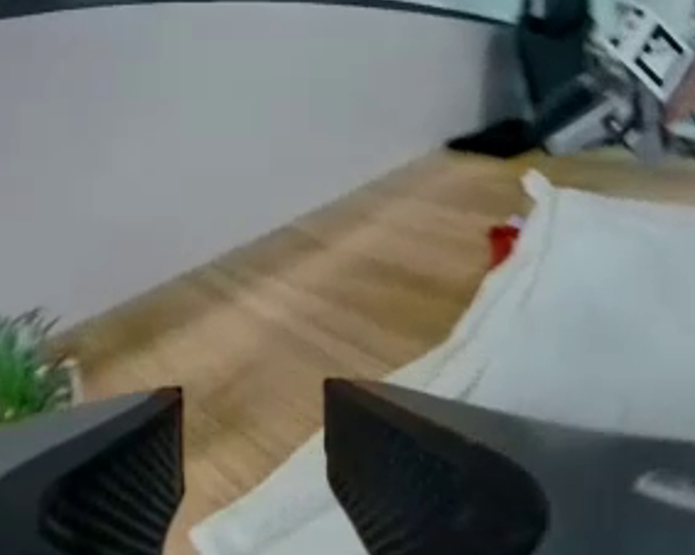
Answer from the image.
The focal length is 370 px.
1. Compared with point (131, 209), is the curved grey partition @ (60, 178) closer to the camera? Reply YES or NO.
YES
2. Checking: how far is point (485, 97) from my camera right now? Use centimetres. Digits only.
77.4
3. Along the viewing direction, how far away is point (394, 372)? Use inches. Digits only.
8.7
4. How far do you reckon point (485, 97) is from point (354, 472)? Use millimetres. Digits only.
867
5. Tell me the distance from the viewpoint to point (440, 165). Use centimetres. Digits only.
55.1
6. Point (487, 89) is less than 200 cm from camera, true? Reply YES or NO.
YES
